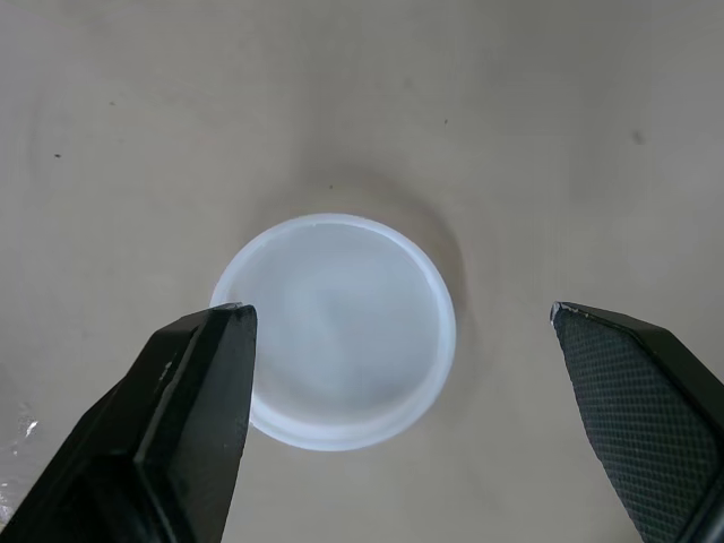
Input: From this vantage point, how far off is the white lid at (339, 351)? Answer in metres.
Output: 0.118 metres
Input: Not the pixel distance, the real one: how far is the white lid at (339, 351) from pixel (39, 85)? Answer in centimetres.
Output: 10.1 centimetres
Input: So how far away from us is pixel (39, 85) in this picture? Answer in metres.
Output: 0.109 metres
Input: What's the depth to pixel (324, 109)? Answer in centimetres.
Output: 11.1 centimetres
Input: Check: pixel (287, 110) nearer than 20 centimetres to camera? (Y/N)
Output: Y
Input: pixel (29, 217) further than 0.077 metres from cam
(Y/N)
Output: Y
